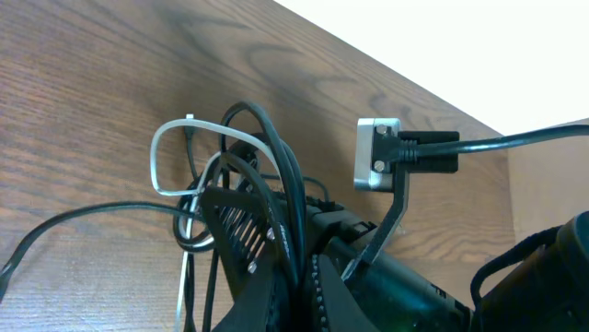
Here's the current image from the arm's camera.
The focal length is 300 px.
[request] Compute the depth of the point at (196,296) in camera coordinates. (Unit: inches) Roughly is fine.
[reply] 12 in
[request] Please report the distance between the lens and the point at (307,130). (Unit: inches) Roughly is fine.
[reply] 17 in
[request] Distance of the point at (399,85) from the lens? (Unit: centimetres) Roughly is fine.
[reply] 59 cm
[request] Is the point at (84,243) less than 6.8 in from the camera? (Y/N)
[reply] N
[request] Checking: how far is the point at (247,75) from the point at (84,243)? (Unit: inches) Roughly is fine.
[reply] 10 in
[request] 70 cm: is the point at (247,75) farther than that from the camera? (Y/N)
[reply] N
